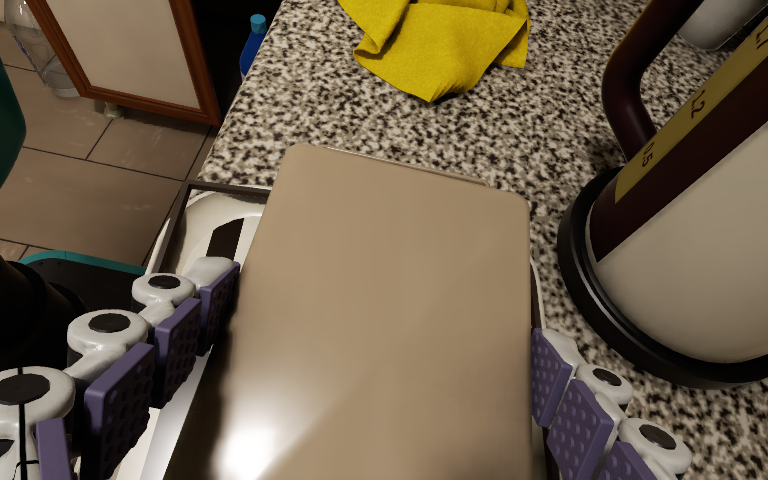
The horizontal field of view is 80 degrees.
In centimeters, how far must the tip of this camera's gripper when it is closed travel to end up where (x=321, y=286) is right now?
2.5

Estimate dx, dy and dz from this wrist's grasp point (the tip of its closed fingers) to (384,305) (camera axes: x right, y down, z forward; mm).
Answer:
(1, -9, 2)

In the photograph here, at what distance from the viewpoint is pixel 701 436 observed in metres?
0.285

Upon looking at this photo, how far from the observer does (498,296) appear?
0.516ft

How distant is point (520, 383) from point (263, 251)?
93mm

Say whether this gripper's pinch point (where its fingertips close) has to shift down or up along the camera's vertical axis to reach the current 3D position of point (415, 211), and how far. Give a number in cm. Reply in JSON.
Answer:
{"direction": "up", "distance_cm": 4.1}

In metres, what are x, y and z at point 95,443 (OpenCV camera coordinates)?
(-0.052, 0.037, 0.082)

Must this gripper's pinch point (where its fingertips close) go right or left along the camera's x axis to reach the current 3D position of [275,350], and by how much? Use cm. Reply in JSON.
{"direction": "left", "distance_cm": 3.2}

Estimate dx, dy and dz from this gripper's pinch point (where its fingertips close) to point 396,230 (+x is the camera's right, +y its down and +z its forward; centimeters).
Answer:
(0.5, -3.4, 1.8)

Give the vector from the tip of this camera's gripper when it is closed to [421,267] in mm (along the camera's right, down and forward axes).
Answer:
(13, -21, 12)

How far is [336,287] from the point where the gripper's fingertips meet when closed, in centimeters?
2.2

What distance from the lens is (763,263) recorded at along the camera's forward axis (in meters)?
0.214

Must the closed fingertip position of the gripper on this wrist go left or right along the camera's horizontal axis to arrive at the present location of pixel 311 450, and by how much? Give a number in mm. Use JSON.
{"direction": "left", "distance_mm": 19}

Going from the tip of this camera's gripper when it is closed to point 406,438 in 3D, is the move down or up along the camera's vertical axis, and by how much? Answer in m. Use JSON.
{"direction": "down", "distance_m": 0.026}

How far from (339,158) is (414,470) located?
0.366 feet

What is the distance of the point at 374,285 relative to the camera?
0.498 feet

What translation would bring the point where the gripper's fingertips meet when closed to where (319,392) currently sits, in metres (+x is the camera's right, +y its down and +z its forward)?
(-0.018, 0.013, -0.015)

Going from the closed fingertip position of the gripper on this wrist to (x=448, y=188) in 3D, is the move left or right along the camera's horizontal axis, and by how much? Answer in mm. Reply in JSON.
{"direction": "right", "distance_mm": 26}

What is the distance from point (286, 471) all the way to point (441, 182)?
0.373 feet

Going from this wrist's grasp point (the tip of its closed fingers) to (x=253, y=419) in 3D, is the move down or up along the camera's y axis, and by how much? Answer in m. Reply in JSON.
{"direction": "down", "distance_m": 0.019}
